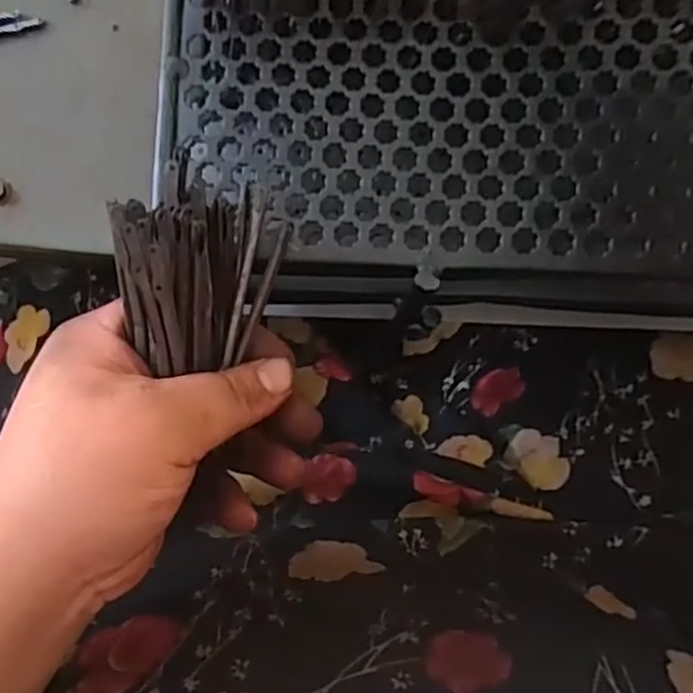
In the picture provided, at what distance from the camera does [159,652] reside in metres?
0.251

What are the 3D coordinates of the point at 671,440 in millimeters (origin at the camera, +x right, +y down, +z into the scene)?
(151, 50, 370)

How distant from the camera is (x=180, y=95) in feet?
0.821

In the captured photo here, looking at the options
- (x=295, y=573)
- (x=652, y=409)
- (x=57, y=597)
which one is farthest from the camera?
(x=652, y=409)

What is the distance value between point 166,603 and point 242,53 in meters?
0.210

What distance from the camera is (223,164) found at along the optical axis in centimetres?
24.6

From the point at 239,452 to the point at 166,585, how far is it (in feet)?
0.250

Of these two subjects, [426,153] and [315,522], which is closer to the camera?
[426,153]

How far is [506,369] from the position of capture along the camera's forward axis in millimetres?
419

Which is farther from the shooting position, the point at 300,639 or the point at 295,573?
the point at 295,573

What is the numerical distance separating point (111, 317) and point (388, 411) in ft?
0.747

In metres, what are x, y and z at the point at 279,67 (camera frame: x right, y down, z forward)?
(-0.026, -0.092, 0.258)

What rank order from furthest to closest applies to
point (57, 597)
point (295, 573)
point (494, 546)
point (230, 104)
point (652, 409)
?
point (652, 409)
point (494, 546)
point (295, 573)
point (230, 104)
point (57, 597)

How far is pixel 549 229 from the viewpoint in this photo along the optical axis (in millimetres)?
262

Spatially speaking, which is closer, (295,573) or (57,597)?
(57,597)

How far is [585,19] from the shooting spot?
0.904ft

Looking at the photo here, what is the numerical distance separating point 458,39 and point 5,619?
0.245 metres

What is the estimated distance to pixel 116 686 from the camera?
24.1 centimetres

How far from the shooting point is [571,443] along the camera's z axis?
0.382 meters

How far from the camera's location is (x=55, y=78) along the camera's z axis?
0.337 m

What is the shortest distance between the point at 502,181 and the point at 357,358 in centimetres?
20.9

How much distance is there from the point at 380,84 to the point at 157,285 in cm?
10.9

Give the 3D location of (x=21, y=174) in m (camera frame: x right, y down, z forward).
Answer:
(-0.157, -0.081, 0.329)
